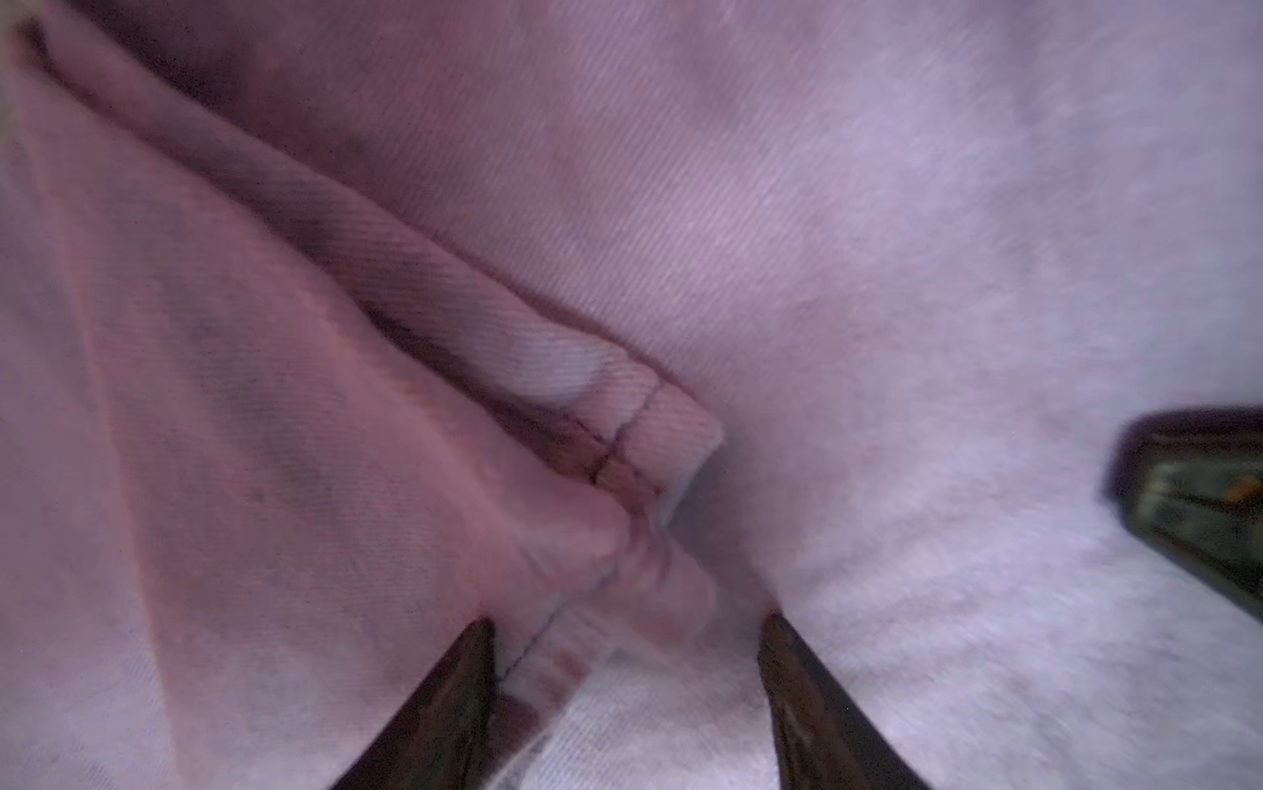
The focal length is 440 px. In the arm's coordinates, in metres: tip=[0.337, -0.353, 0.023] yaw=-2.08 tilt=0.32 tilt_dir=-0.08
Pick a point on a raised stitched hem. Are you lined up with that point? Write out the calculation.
Raised stitched hem: at (642, 417)
Going straight down, the gripper lands at: (623, 648)
Offset right in the image ≈ 0.004 m
Offset up in the image ≈ 0.047 m
Image right, in the arm's axes = (cos(yaw), sin(yaw)) = (cos(-2.08), sin(-2.08)) = (-0.487, -0.873)
Image up, in the arm's axes = (-sin(yaw), cos(yaw)) = (0.873, -0.487)
Move = offset right × image right + offset up × image up = 0.004 × (-0.487, -0.873) + 0.047 × (0.873, -0.487) = (0.039, -0.026) m
New position = tip + move = (0.337, -0.353) + (0.039, -0.026) = (0.376, -0.379) m
Length of the move = √(0.039² + (-0.026)²) = 0.047 m
Lined up (within 0.02 m)? 0.047 ≥ 0.02, so no
